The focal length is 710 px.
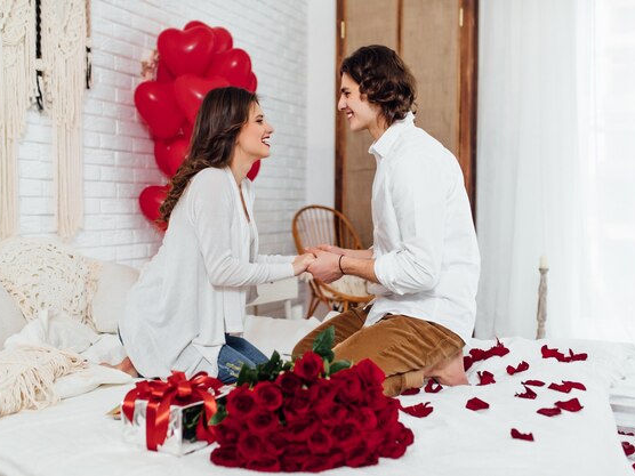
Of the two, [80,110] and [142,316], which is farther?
[80,110]

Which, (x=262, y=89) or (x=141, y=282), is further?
(x=262, y=89)

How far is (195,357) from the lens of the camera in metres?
2.13

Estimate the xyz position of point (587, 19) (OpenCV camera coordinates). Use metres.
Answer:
(1.55, -1.26, 4.11)

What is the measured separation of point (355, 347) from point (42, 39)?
1.80 metres

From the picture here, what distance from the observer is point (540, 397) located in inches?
72.8

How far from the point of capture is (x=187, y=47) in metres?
3.06

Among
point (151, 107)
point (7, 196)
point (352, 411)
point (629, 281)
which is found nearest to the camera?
point (352, 411)

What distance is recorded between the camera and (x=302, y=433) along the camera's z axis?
51.0 inches

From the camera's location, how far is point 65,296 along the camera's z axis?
243 cm

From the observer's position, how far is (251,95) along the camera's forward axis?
92.9 inches

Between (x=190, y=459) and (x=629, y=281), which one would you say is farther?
(x=629, y=281)

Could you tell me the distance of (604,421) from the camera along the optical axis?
5.59 ft

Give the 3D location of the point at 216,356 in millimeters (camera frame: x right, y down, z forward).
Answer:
(-305, 359, 2137)

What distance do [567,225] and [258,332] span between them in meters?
2.22

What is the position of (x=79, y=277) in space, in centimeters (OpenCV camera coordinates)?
(-85, 14, 253)

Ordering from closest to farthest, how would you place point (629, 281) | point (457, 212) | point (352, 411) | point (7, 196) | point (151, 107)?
point (352, 411) < point (457, 212) < point (7, 196) < point (151, 107) < point (629, 281)

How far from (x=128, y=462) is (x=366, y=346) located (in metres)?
0.80

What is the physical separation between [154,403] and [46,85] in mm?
1836

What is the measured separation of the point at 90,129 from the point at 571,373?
7.10 feet

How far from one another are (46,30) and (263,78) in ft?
6.06

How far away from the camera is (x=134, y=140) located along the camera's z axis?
3308 mm

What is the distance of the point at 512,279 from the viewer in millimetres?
4330
